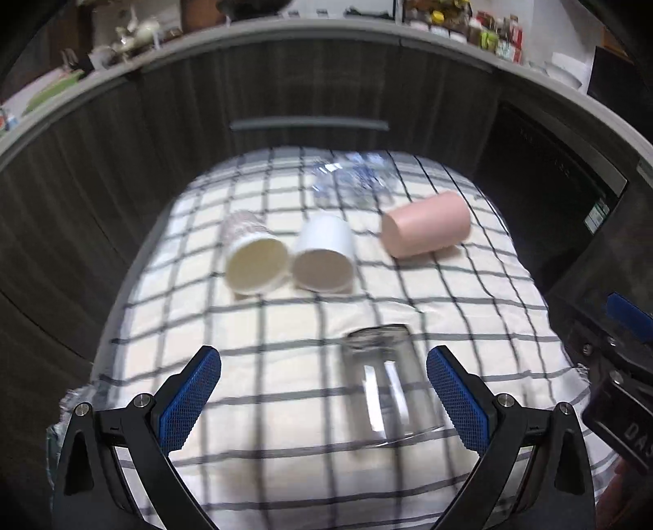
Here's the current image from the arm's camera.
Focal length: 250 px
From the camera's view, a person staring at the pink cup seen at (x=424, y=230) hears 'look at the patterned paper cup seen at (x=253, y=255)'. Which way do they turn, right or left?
Left
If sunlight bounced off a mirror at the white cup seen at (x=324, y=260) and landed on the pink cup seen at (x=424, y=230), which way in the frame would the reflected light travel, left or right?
Right
